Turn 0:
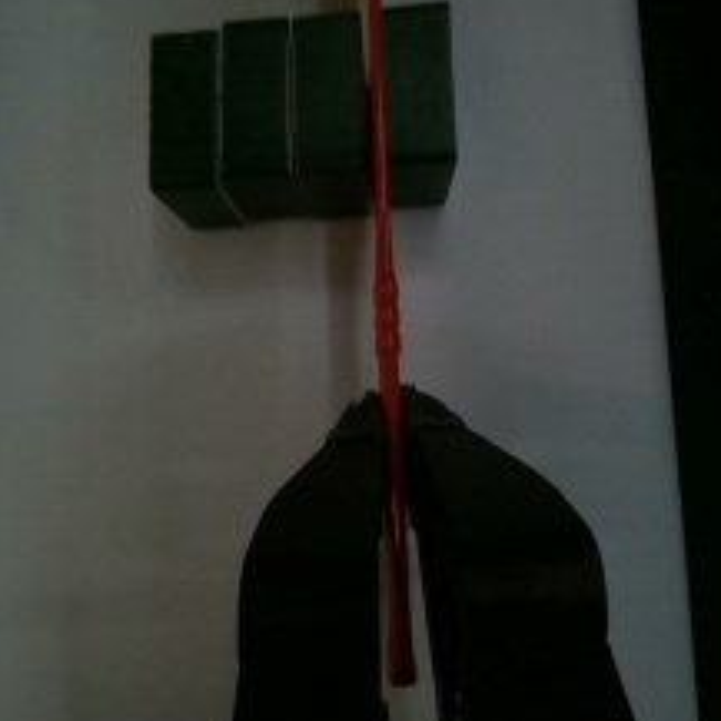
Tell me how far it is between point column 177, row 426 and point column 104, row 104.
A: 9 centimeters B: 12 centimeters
A: 9 centimeters
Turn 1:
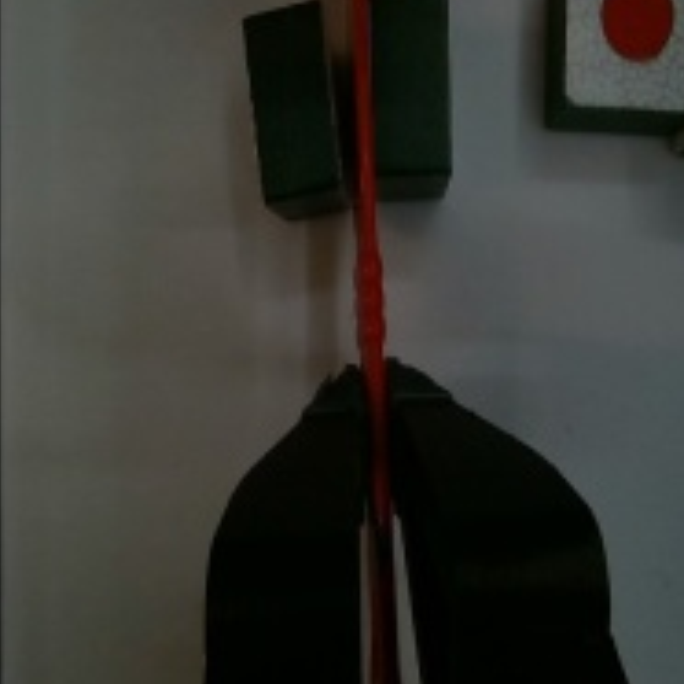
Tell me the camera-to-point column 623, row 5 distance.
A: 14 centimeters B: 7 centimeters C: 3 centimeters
A: 14 centimeters
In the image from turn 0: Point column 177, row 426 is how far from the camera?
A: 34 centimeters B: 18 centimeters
B: 18 centimeters
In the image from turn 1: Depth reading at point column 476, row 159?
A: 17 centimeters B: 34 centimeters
A: 17 centimeters
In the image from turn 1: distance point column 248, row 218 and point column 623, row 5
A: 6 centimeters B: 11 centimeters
B: 11 centimeters
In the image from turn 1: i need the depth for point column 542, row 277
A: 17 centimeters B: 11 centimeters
A: 17 centimeters
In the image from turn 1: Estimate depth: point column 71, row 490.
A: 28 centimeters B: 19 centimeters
B: 19 centimeters
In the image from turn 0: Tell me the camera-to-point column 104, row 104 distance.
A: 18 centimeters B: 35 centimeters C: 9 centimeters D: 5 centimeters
A: 18 centimeters
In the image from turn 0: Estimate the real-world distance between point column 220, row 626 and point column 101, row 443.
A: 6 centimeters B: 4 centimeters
A: 6 centimeters
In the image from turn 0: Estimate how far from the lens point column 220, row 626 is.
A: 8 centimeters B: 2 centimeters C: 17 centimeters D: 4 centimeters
C: 17 centimeters
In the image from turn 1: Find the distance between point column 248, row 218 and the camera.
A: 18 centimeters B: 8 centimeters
A: 18 centimeters
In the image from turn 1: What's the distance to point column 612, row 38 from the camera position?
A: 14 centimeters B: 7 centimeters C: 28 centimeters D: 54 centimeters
A: 14 centimeters
